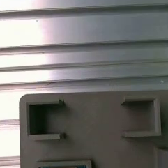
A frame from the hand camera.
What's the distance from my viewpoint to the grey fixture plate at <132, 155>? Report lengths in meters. About 0.285 m from the camera.
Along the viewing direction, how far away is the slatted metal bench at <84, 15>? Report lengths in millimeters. It's 316 mm away.
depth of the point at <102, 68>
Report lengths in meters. Close to 0.307 m.
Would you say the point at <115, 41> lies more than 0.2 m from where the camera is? yes
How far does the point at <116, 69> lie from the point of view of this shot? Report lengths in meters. 0.306 m, roughly.
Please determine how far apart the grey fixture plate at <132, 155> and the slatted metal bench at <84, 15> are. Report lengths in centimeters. roughly 16.2 cm
